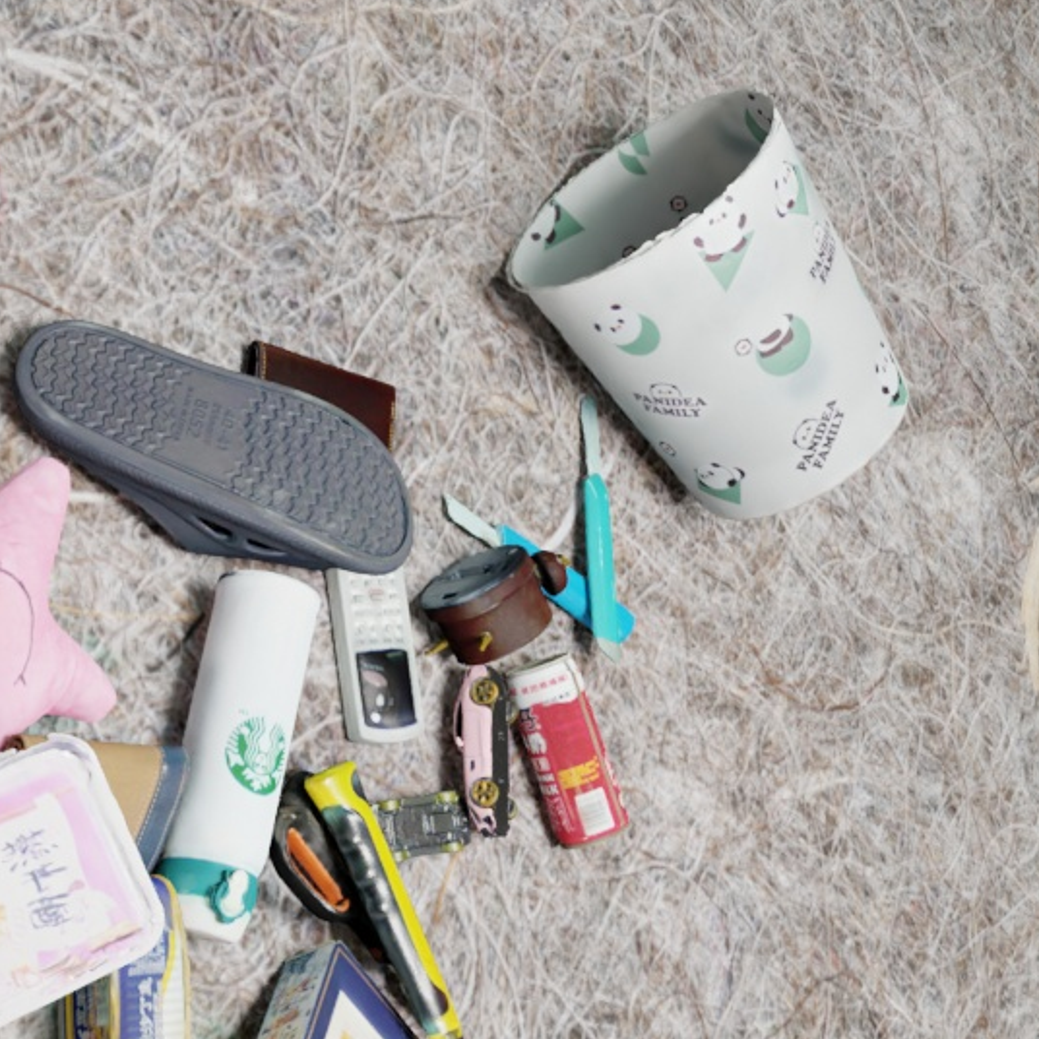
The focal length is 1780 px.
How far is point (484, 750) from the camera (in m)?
1.204
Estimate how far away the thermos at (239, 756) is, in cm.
108.0
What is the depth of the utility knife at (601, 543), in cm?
134.4
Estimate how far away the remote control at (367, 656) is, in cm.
119.8
